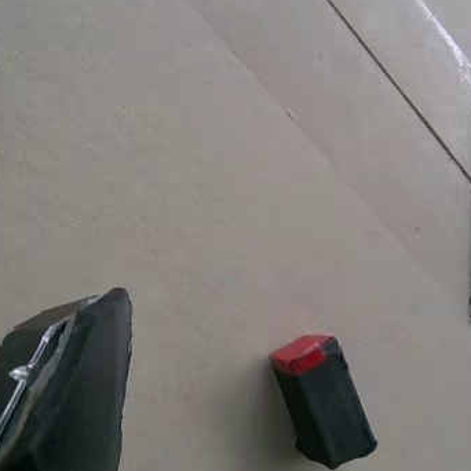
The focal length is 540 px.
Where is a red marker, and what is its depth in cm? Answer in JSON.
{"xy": [322, 395], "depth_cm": 13.9}
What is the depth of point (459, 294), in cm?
16.6
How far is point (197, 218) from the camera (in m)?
0.146
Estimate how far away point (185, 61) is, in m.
0.148
